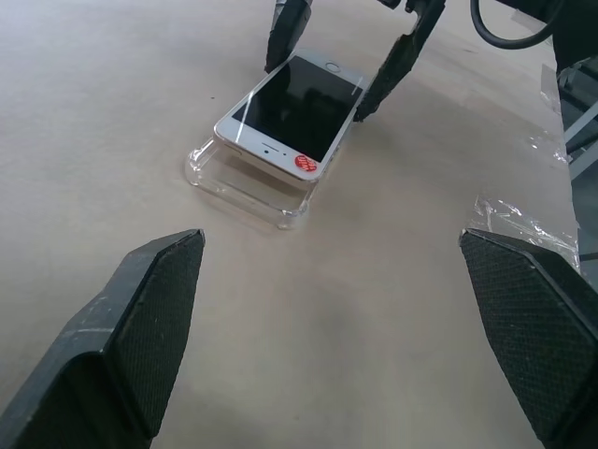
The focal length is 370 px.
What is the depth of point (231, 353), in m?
0.120
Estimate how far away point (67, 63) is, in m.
0.189
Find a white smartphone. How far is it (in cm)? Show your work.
Location: (290, 125)
Endpoints: (253, 90), (341, 138)
Size in pixels = √((341 − 253)² + (138 − 90)²) = 100 px
Real size ≈ 5.5 cm
Depth = focal length × real size ÷ size in pixels = 370 × 5.5 ÷ 100 = 20.4 cm
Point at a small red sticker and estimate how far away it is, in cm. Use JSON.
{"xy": [304, 163], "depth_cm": 17.5}
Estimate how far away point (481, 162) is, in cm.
25.0
